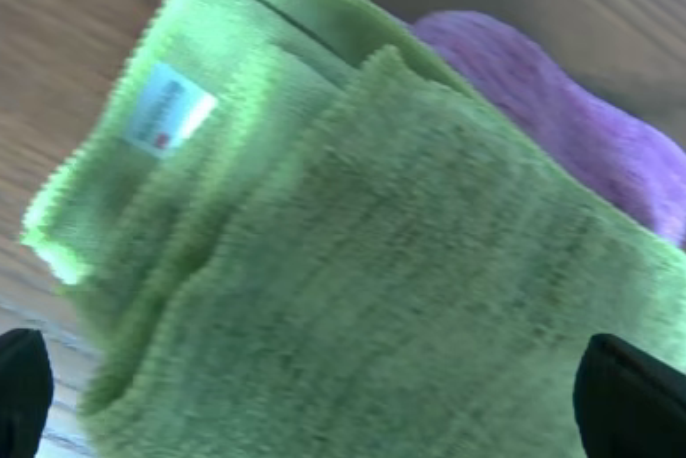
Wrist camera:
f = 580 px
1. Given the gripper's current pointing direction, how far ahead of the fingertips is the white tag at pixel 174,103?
The white tag at pixel 174,103: 6.0 centimetres.
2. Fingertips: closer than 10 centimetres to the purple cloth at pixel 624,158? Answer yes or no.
no
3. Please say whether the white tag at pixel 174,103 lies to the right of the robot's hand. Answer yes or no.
no
